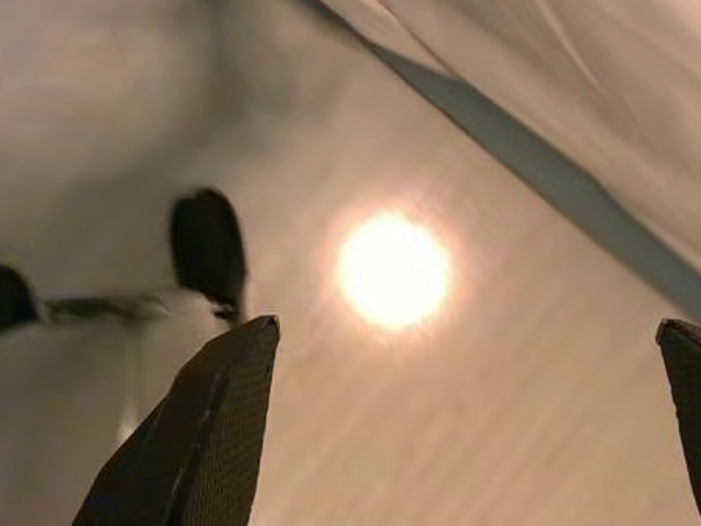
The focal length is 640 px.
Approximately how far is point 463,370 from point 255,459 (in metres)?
0.624

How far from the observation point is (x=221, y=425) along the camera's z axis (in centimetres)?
8.3

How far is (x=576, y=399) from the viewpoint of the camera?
71.9cm

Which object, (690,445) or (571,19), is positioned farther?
(571,19)

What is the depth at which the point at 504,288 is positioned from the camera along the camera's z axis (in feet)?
2.273

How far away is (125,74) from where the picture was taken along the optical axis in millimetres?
633

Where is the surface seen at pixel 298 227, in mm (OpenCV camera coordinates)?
(-53, -36, 655)

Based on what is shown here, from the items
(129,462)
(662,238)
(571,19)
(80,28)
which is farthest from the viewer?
(80,28)

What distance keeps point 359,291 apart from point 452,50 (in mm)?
366

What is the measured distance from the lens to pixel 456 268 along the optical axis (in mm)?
685

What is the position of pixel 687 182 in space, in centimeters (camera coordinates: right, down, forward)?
(16.5, -4.0, 29.4)

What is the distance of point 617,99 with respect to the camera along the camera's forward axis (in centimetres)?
28.0

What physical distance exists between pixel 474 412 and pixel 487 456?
56 mm

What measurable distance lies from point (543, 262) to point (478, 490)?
27.4 centimetres

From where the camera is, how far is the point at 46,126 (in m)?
0.634

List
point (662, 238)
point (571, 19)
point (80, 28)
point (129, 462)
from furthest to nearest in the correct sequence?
1. point (80, 28)
2. point (662, 238)
3. point (571, 19)
4. point (129, 462)

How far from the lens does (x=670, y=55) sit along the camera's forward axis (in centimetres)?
23.8

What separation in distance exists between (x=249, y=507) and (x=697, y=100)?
0.243 meters

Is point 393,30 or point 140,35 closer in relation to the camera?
point 393,30

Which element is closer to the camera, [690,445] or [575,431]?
[690,445]

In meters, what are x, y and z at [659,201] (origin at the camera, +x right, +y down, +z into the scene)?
(0.166, -0.033, 0.324)

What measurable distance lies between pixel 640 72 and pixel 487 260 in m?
0.439

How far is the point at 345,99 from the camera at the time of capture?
2.110 feet
